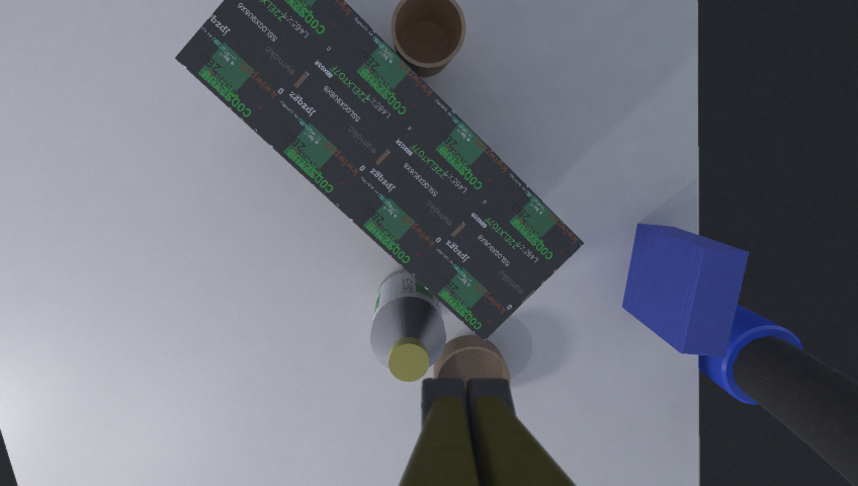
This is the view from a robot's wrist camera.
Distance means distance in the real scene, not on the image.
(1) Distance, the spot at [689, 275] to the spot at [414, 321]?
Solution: About 22.9 cm
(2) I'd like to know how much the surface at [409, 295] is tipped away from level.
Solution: About 90°
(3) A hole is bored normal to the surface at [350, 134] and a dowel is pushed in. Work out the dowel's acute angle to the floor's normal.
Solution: About 0°
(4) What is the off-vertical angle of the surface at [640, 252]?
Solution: About 0°
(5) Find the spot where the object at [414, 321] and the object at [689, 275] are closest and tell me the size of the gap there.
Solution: About 19.4 cm
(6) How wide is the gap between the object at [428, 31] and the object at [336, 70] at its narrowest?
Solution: About 1.1 cm
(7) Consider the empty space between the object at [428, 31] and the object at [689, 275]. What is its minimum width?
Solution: About 24.5 cm
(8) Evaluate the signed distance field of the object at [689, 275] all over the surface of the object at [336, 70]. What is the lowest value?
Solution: About 12.3 cm
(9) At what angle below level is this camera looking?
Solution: About 78°
